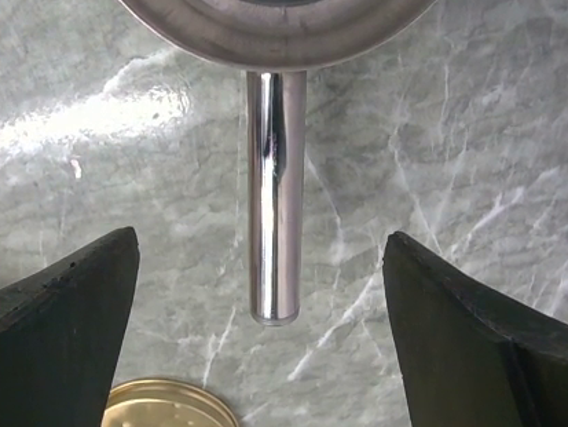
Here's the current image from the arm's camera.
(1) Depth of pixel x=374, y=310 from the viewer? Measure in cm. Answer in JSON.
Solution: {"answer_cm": 26.7}
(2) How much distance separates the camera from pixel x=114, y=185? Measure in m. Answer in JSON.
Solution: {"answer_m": 0.232}
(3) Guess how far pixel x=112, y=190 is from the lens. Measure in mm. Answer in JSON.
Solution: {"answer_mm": 233}
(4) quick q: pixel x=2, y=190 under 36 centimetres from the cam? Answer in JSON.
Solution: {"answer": true}
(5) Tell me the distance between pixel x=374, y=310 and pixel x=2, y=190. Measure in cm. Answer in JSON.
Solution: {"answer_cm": 18.0}
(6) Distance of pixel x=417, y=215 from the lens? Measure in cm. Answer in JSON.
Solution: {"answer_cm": 23.6}
